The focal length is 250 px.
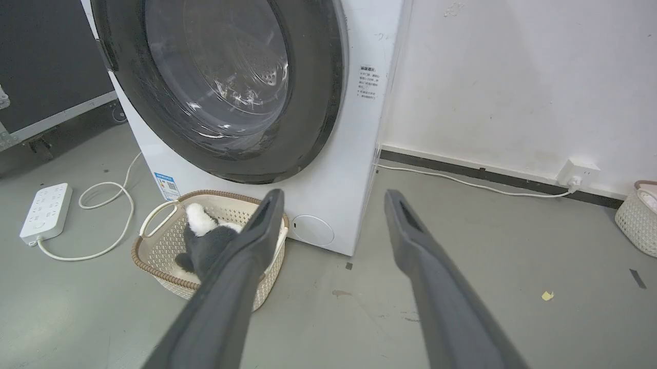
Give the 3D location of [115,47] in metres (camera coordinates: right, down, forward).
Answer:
(-0.401, -0.254, 0.459)

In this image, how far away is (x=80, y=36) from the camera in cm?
92.6

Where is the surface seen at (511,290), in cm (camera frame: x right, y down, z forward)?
(47.7, 28.3, 63.0)

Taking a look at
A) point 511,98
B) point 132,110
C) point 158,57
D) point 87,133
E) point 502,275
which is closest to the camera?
point 158,57

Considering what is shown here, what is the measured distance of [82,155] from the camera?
1.01 meters

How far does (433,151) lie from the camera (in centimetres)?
97.6

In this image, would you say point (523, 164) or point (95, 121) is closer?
point (523, 164)

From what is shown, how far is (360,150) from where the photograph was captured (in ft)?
1.49

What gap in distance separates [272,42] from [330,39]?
0.15 m

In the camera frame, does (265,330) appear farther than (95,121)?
No

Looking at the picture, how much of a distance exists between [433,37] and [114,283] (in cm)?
110.6

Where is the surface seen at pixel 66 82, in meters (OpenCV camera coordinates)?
(-1.015, -0.386, 0.929)

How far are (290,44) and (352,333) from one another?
57.1 cm

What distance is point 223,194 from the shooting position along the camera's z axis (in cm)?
63.8

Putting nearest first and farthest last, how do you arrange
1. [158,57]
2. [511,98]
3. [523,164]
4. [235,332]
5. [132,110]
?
[235,332], [158,57], [132,110], [511,98], [523,164]

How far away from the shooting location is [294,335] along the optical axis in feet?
1.75

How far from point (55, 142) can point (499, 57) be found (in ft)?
5.92

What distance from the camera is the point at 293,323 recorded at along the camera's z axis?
55.1 cm

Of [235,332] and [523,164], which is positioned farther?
[523,164]

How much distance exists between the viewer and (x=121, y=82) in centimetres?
49.9

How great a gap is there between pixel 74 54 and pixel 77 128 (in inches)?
16.94

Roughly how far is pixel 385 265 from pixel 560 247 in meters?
0.56

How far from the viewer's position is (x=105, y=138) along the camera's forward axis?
112.2 cm
